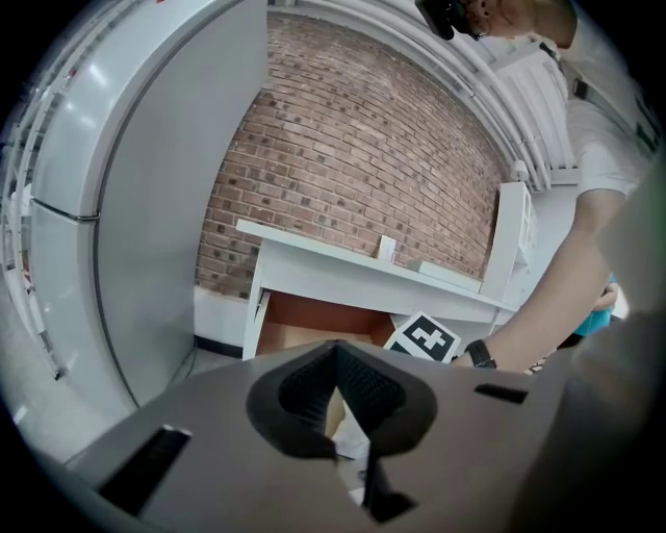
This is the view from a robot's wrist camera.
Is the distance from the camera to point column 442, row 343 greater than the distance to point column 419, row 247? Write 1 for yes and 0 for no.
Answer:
0
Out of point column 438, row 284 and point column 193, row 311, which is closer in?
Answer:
point column 438, row 284
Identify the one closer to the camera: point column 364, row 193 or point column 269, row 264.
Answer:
point column 269, row 264
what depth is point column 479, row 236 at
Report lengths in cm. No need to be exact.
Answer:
111cm
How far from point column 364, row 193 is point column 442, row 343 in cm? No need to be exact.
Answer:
79cm
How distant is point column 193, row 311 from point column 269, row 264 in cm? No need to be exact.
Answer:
76cm
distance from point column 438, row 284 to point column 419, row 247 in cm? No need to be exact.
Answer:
82cm
